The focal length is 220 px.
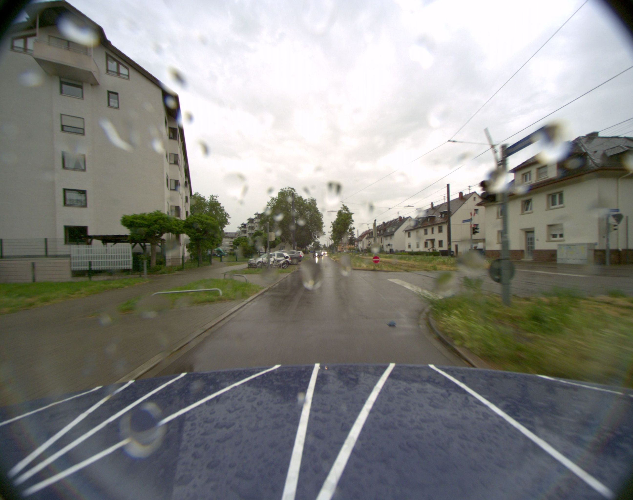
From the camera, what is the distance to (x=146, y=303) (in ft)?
21.7

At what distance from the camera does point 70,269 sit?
1400cm

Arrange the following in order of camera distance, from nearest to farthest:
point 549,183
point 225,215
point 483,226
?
point 549,183 → point 483,226 → point 225,215

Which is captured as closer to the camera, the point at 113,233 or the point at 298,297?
the point at 298,297

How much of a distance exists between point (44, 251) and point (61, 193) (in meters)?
4.36

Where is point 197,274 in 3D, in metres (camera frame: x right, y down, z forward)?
(-8.18, 1.50, 15.10)

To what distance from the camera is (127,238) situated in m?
15.2

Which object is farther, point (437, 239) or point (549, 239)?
point (437, 239)

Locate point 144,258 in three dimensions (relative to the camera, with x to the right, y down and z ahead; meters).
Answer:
(-11.91, 0.38, 15.27)

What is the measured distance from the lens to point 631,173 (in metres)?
15.5

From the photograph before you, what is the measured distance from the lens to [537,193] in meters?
20.5

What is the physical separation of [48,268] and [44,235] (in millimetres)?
4443

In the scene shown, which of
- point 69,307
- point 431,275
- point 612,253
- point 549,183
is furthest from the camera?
point 549,183

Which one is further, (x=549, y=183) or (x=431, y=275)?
(x=549, y=183)

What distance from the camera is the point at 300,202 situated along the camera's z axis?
6249 centimetres

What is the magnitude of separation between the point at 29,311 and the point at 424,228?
5405 cm

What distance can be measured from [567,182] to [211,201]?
248 ft

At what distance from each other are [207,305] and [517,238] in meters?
28.9

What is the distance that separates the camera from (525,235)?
22210 millimetres

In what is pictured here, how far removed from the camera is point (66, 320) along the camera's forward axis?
5565mm

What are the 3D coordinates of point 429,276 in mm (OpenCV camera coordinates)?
(6373, 1388, 12661)

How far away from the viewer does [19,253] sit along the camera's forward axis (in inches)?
614

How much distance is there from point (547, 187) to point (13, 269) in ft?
129
